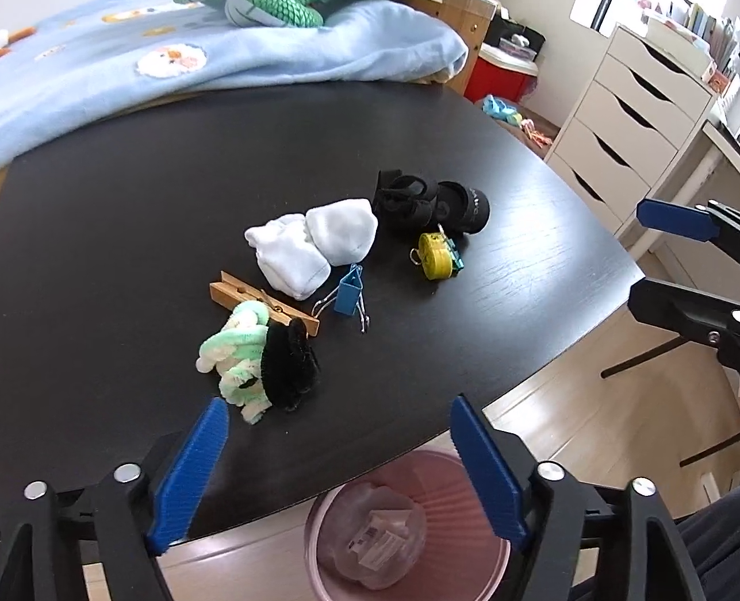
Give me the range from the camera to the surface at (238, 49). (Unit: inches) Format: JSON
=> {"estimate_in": 12.3}
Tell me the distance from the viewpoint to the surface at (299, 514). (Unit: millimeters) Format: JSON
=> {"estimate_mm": 438}
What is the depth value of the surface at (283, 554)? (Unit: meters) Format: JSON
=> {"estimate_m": 0.399}
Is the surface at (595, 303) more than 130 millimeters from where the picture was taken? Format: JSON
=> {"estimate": true}
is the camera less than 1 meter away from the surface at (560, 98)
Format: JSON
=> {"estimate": false}
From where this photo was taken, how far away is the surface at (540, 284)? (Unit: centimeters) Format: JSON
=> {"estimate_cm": 24.4}
